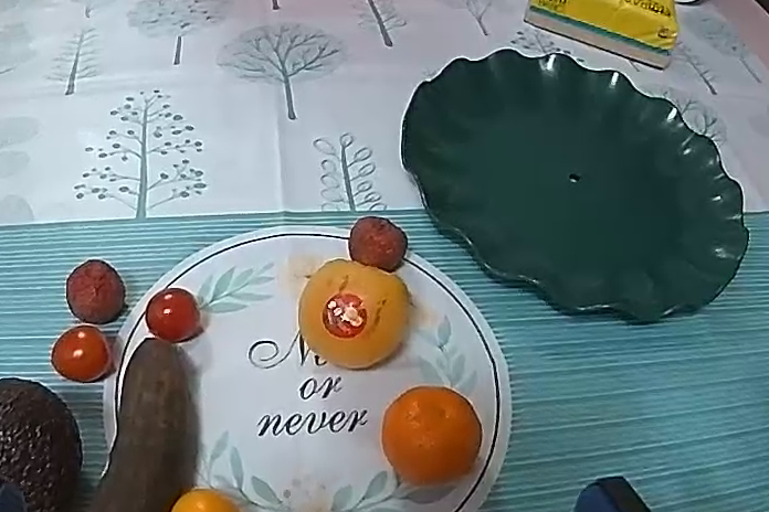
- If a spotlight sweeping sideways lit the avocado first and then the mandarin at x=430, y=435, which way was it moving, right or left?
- right
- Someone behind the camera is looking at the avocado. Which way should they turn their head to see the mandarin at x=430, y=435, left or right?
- right
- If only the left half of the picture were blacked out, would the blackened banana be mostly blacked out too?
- yes
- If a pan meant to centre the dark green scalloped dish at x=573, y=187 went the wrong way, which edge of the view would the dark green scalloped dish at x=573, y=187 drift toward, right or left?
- right
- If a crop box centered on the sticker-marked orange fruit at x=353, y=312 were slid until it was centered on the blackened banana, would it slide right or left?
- left
